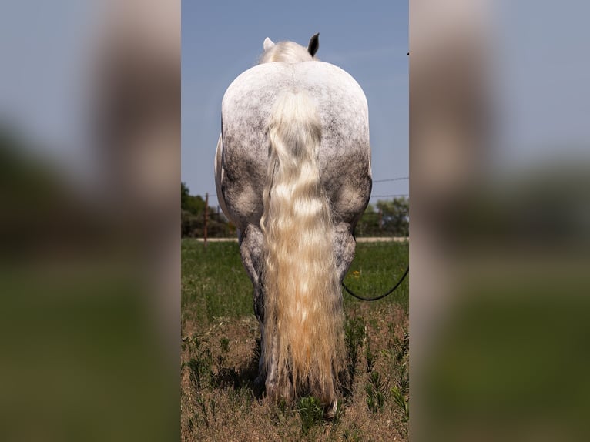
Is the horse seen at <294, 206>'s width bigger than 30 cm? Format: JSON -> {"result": true}
